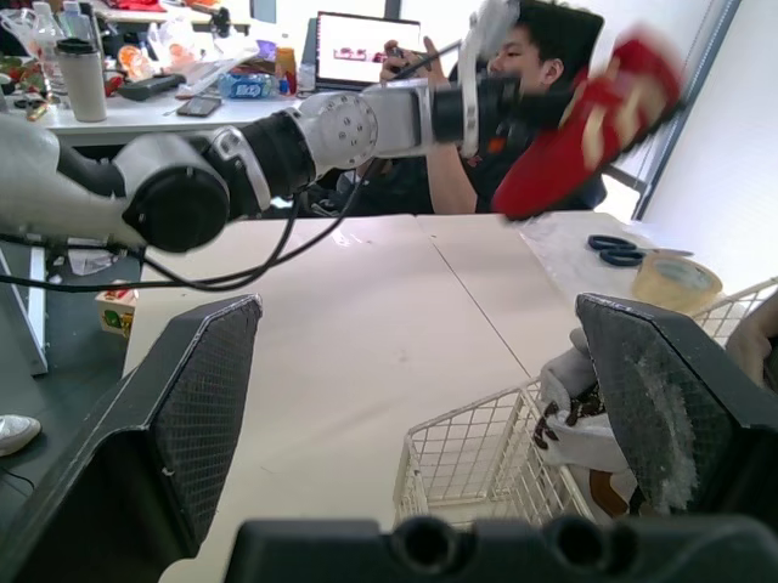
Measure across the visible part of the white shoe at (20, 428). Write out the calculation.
Real size ≈ 7.9 cm
Edge pixels: (20, 415), (20, 448)
Size in the image = 448 - 415 = 33 px
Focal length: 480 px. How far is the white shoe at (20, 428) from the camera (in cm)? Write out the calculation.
Depth = focal length * real size / size in the image = 480 * 7.9 / 33 = 114.9 cm
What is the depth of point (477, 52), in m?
0.357
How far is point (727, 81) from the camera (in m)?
0.888
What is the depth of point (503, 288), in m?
0.642
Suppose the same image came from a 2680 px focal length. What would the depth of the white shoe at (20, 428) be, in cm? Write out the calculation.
Depth = focal length * real size / size in the image = 2680 * 7.9 / 33 = 641.6 cm
